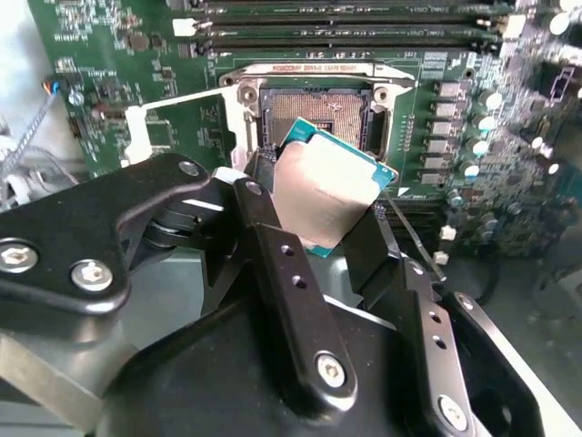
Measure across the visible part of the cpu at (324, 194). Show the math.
Real size ≈ 4.3 cm
Edge pixels: (274, 165), (362, 216)
Size in the image = √((362 - 274)² + (216 - 165)²) = 102 px
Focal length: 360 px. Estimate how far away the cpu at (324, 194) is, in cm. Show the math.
Distance = focal length · real size / size in the image = 360 · 4.3 / 102 = 15.2 cm
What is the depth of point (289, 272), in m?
0.080
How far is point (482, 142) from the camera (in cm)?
19.7
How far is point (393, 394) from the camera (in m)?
0.072
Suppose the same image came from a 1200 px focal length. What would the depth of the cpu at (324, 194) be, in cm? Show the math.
Distance = focal length · real size / size in the image = 1200 · 4.3 / 102 = 50.6 cm
